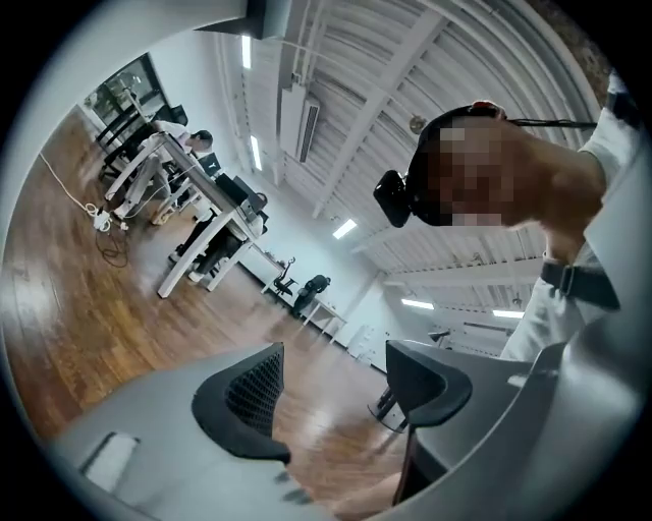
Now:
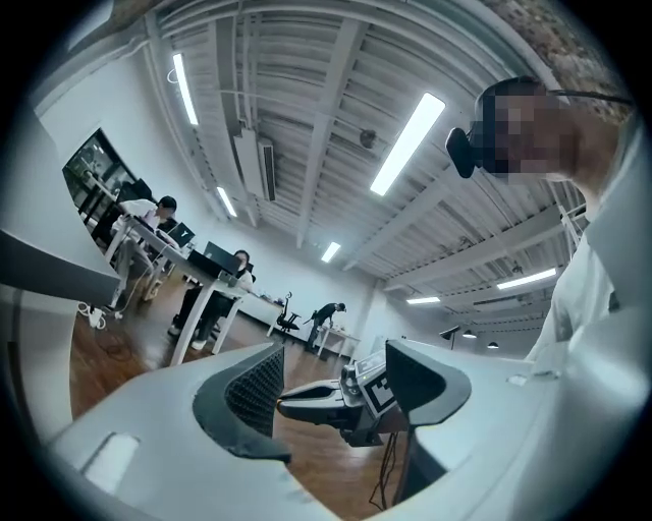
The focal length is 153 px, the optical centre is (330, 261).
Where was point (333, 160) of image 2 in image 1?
[375, 138]
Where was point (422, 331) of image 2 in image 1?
[408, 333]
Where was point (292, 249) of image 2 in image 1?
[307, 217]
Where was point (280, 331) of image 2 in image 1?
[274, 292]
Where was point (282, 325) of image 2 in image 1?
[278, 287]
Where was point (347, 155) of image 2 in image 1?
[391, 137]
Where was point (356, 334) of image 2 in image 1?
[344, 316]
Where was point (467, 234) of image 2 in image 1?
[481, 252]
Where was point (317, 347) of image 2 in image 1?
[304, 318]
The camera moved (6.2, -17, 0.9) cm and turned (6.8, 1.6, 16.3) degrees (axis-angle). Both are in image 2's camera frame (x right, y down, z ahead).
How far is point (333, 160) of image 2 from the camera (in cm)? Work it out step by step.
Match in image 1: (375, 138)
Lens distortion: too large to triangulate
Depth by eye: about 216.0 cm
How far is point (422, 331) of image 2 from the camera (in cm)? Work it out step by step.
Match in image 1: (408, 333)
Lens distortion: too large to triangulate
Depth by eye: about 483.7 cm
